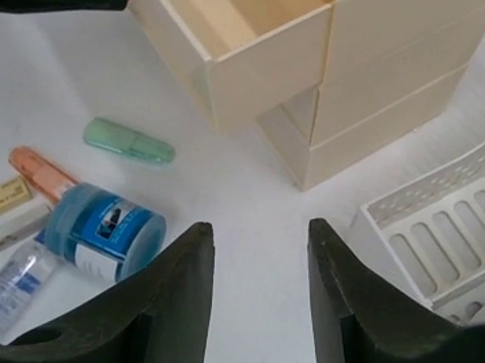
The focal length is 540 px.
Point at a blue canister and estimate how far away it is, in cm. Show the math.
Location: (106, 234)
Endpoints: (88, 271), (121, 198)
Span in the image = √((121 − 88)² + (271 − 198)²) = 80 px
Physical span ≈ 6.0 cm
Distance = focal length × physical span / span in the image = 540 × 6.0 / 80 = 40.5 cm
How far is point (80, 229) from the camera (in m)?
0.401
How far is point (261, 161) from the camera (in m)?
0.504
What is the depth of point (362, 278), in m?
0.100
